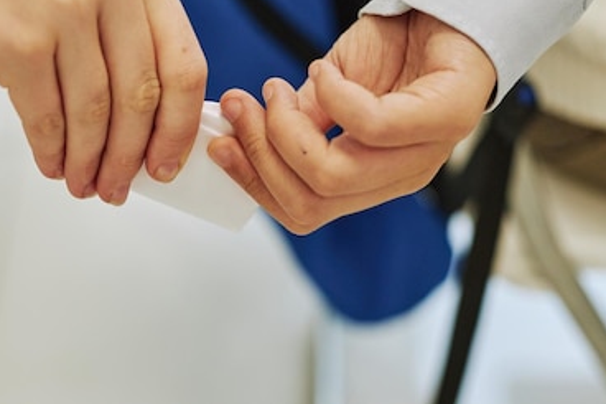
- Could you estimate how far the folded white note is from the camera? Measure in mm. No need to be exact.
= 553
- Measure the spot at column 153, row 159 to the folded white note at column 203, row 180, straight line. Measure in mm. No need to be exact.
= 29
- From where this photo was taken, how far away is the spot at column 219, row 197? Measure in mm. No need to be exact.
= 559
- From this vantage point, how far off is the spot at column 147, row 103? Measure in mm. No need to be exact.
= 510
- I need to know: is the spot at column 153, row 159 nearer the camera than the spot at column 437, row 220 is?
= yep
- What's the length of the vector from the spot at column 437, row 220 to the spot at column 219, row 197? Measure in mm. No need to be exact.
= 212
